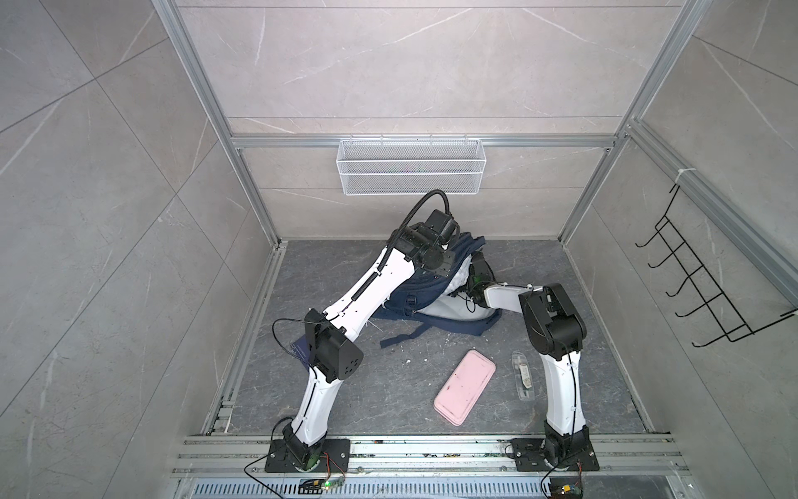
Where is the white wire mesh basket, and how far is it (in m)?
(361, 172), 0.956 m
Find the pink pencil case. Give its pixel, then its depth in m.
(459, 394), 0.822 m
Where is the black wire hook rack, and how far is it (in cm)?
(717, 307), 65.3 cm
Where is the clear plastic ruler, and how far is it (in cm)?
(523, 373), 87.1 cm
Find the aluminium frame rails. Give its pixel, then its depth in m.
(774, 253), 0.543 m
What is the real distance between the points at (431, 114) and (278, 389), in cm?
90.6
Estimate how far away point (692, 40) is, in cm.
72.5
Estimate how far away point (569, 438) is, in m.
0.642
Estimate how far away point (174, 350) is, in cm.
74.5
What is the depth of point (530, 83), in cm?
82.5
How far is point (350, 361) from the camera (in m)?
0.544
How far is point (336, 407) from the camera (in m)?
0.827
